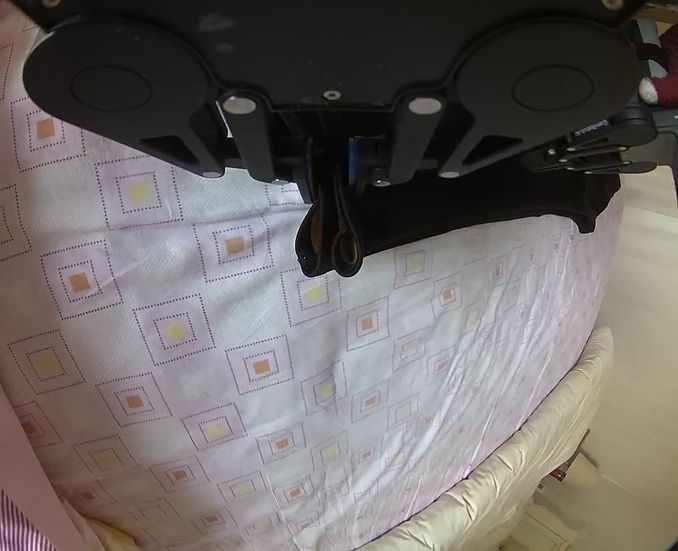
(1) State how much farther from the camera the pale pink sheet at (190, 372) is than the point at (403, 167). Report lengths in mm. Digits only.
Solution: 90
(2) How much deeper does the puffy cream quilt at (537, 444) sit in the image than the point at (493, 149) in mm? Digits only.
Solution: 455
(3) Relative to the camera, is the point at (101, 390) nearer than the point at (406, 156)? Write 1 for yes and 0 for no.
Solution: 0
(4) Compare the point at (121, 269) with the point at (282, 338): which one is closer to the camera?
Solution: point at (121, 269)
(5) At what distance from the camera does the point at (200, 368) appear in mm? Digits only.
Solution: 176
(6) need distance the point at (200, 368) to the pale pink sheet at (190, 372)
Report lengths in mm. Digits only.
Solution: 7
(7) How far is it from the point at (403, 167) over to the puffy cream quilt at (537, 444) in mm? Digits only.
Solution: 765
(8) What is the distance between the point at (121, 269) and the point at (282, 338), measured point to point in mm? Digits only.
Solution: 108
